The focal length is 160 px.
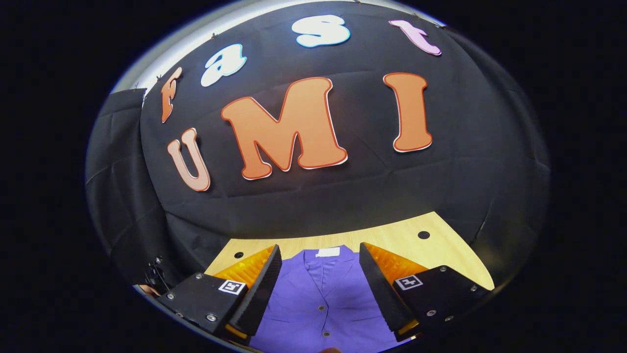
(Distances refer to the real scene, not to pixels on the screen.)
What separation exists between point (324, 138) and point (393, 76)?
0.318 metres

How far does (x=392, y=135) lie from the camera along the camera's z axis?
42.5 cm

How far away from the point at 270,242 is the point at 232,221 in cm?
21.5

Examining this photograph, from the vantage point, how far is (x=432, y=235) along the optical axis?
0.487 m

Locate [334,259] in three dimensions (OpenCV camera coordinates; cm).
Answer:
(7.5, 33.5, 51.9)

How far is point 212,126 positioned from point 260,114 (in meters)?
0.204

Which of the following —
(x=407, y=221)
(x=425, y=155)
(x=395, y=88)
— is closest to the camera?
(x=395, y=88)

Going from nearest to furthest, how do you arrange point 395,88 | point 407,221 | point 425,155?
point 395,88 < point 425,155 < point 407,221

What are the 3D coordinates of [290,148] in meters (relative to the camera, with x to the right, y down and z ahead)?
(-0.072, -0.108, 0.459)

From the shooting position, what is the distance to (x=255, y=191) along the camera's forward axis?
0.553 m

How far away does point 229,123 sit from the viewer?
0.432m

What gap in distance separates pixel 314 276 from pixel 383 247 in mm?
294

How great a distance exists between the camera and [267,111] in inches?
15.98

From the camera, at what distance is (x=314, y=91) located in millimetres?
372

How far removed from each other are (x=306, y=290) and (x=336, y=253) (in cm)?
21.0

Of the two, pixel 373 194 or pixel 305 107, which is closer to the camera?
pixel 305 107

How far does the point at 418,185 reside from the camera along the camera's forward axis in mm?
519

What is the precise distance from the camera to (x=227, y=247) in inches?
27.02

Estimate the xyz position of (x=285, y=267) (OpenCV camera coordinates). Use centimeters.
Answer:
(-11.1, 37.7, 50.8)

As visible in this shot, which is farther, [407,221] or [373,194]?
[407,221]

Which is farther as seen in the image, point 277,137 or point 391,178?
point 391,178

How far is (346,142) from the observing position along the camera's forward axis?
17.56 inches

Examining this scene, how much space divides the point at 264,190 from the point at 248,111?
1.035 ft
